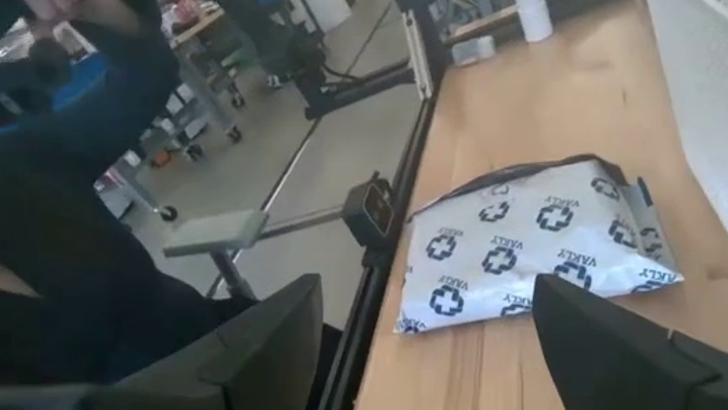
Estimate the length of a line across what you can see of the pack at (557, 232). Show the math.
Actual size: about 18.5 cm
Edge pixels: (407, 260), (655, 214)
Apparent size = sqrt((655 - 407)^2 + (260 - 214)^2) = 252 px
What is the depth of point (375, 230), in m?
0.431
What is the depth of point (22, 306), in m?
0.386
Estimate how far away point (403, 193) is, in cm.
51.4
